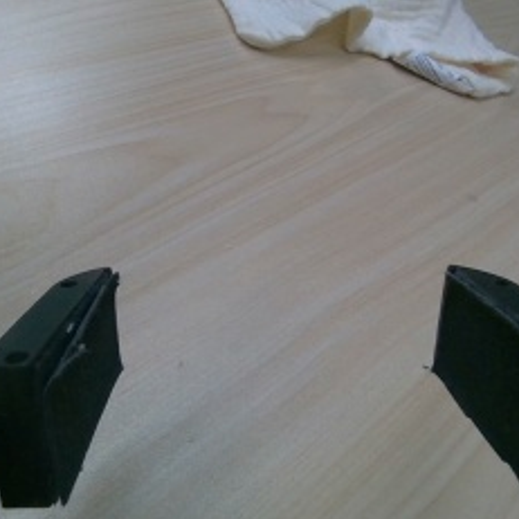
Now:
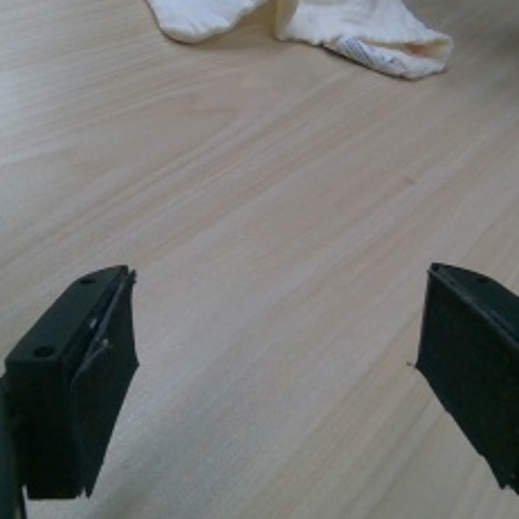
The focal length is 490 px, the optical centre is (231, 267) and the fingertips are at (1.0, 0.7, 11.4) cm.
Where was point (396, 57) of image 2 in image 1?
[464, 75]
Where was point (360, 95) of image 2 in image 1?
[426, 110]
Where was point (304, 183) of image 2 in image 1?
[369, 190]
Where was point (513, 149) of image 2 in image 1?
out of view
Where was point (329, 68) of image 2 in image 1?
[396, 82]
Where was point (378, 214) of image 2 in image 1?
[440, 227]
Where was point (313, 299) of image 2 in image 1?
[373, 303]
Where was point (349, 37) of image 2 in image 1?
[418, 52]
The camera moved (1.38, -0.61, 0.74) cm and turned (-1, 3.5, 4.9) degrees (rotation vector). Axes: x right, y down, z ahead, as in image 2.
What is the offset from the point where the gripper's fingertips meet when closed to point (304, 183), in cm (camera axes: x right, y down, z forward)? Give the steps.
In image 1: (369, 190)
Lens distortion: small
Without the rotation = (369, 190) rotated by (1, -3.5, -4.9) degrees = (330, 172)
Disparity in x = 330 − 304 = 26 px
Pixels from centre = 330 − 231 = 99 px
Depth = (focal length × move right − pixels from centre × move ahead) / disparity = (490 × 1.38 − 99 × 0.74) / 26 = (676.2 − 73.26) / 26 = 602.94 / 26 = 23.2 cm
Right of the camera = (x − centre x) × depth / focal length = (304 − 231) × 23.2 / 490 = 3.5 cm
Down from the camera = (y − centre y) × depth / focal length = (183 − 267) × 23.2 / 490 = -4.0 cm
Offset = (right, down, depth) − fingertips = (3.5, -4.0, 23.2) − (1.0, 0.7, 11.4) = (2.5, -4.7, 11.8) cm
If I closed now, would that point be between the fingertips? no
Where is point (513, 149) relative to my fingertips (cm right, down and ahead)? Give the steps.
In image 1: out of view, so can't triangulate
Depth ≈ 28.3 cm
Right of the camera = (x − centre x) × depth / focal length = (513 − 231) × 28.3 / 490 = 16.3 cm
Down from the camera = (y − centre y) × depth / focal length = (149 − 267) × 28.3 / 490 = -6.8 cm
Offset = (right, down, depth) − fingertips = (16.3, -6.8, 28.3) − (1.0, 0.7, 11.4) = (15.3, -7.5, 16.9) cm
If I closed now, would that point be between the fingertips? no
